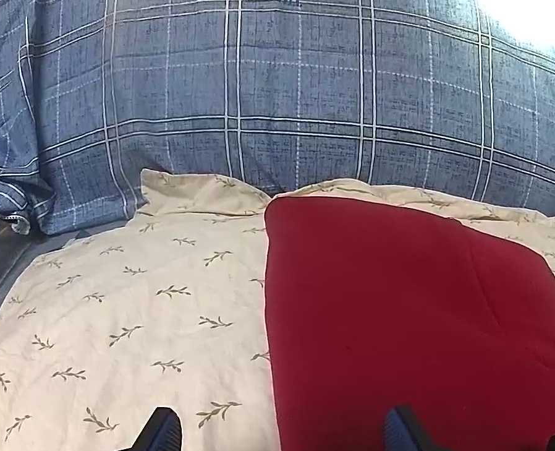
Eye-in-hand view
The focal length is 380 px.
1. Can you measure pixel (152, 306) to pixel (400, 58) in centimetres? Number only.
39.1
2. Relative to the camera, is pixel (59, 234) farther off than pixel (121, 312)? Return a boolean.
True
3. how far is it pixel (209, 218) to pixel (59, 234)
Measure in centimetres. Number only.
22.5
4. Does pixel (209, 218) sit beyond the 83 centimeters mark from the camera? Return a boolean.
False
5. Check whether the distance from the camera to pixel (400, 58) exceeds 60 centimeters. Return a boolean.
False
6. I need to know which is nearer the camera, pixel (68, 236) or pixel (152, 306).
pixel (152, 306)
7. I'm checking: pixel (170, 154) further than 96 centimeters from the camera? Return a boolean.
False
